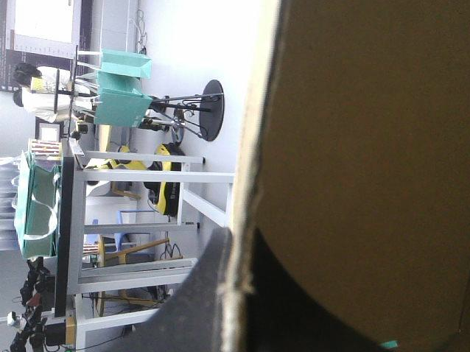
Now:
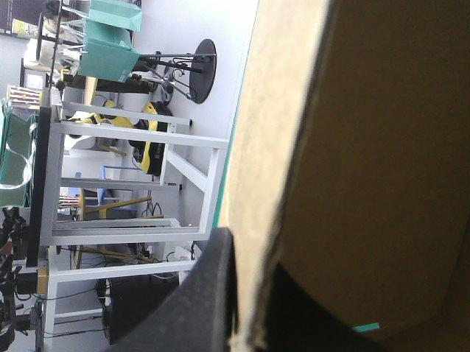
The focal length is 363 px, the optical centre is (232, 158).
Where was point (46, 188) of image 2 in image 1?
[71, 236]
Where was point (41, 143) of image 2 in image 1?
[65, 192]
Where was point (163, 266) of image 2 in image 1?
hidden
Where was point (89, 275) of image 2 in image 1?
[116, 321]
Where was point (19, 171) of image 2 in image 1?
[45, 221]
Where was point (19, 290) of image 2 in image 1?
[48, 342]
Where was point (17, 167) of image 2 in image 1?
[42, 217]
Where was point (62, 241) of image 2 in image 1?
[88, 288]
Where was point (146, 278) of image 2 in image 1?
hidden
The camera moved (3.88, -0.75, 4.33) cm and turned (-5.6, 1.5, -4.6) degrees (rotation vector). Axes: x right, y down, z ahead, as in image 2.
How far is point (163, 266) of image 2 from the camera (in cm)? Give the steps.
Match in image 1: hidden, so can't triangulate
Depth by eye ≈ 219.5 cm
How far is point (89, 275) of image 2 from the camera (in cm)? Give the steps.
Match in image 1: (116, 321)
Lens distortion: small
Corrected for the turn = (116, 321) rotated by (5.6, -1.5, 4.6) degrees = (99, 272)
Shift in x = 99 - 89 = 10 px
Pixels from centre = 99 - 232 = -133 px
Depth = (focal length · move right - pixels from centre · move ahead) / shift = (363 · 3.88 - (-133) · 4.33) / 10 = (1408.44 - (-575.89)) / 10 = 1984.33 / 10 = 198.4 cm
